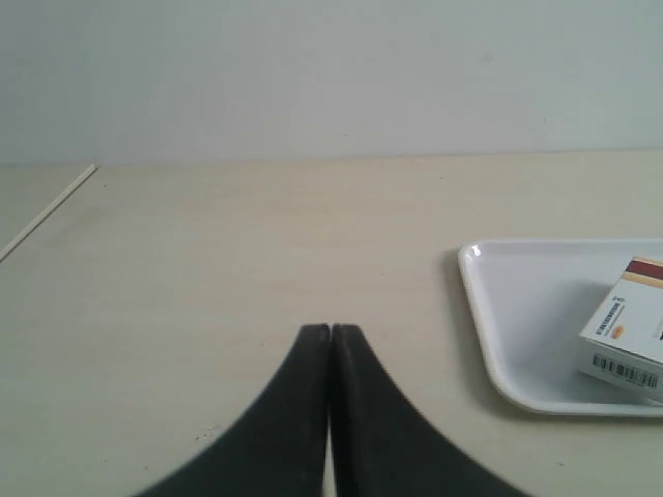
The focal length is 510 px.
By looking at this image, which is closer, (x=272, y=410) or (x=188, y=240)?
(x=272, y=410)

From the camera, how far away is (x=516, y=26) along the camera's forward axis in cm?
59.8

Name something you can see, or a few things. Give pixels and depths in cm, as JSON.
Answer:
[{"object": "tray", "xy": [518, 312], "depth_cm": 41.3}]

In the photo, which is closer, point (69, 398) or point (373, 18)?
point (69, 398)

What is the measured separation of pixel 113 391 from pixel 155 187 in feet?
1.12

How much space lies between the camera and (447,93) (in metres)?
0.65

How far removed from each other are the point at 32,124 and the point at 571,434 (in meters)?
0.73

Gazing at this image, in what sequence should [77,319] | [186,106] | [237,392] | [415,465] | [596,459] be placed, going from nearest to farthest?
[415,465] → [596,459] → [237,392] → [77,319] → [186,106]

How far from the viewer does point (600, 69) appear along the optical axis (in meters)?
0.62

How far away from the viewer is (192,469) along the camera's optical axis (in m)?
0.06

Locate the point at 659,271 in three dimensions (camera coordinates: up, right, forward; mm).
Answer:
(-35, 247, 386)

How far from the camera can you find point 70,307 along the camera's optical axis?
45.6 cm

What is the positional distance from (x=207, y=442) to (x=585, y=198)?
0.46 m

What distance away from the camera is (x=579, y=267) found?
0.46 meters

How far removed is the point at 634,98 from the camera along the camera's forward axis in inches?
25.14

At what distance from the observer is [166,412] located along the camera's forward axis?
0.35m

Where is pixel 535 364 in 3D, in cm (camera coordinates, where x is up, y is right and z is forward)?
(-10.0, 14.7, 36.7)

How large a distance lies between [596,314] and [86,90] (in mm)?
638
